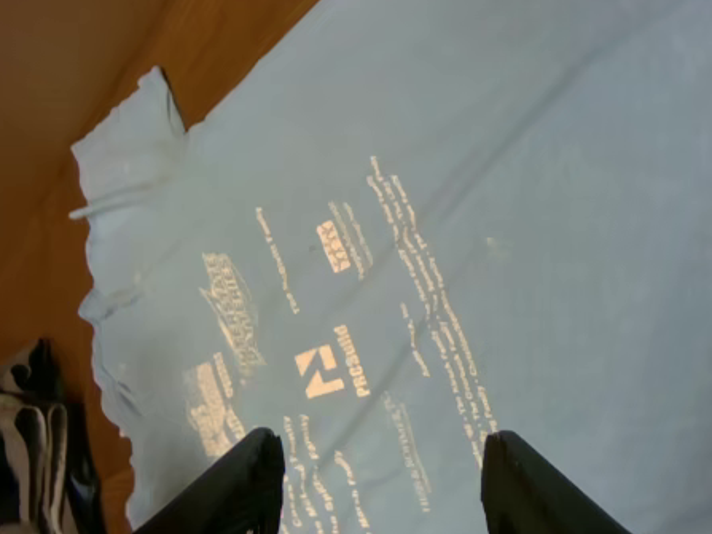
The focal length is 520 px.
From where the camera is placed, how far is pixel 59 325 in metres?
0.702

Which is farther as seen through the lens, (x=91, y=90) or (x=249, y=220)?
(x=91, y=90)

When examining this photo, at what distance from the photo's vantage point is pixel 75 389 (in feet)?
2.241

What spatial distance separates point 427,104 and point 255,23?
19.2 centimetres

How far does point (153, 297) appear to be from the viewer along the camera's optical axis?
0.559 m

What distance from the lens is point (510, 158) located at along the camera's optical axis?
1.022 ft

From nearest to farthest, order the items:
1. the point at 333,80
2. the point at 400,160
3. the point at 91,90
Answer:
the point at 400,160 < the point at 333,80 < the point at 91,90

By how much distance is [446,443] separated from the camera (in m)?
0.349

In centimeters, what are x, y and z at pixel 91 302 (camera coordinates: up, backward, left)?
(-4.3, -64.3, 32.1)

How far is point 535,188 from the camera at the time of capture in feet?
0.994

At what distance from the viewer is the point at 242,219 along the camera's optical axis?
0.464m

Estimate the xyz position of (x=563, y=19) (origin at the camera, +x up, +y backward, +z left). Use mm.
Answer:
(141, -287, -118)

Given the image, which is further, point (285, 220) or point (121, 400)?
point (121, 400)

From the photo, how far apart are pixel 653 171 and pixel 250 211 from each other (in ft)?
1.035

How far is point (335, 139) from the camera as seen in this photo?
395 millimetres

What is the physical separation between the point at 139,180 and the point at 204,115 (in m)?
0.127

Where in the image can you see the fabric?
[641,222]

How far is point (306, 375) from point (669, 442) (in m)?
0.263
